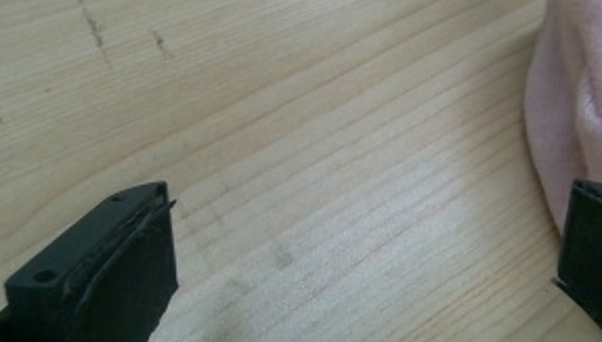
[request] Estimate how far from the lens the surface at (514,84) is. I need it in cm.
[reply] In this image, the depth of the surface at (514,84) is roughly 17.7 cm.
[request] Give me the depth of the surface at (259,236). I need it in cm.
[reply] Seen from the camera, the surface at (259,236) lies at a depth of 14.9 cm.
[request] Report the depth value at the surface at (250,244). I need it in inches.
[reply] From where the picture was taken, the surface at (250,244) is about 5.8 in away.
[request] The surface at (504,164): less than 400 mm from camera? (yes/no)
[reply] yes
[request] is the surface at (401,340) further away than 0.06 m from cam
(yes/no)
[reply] yes
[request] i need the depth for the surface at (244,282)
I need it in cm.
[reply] The surface at (244,282) is at a depth of 14.2 cm.
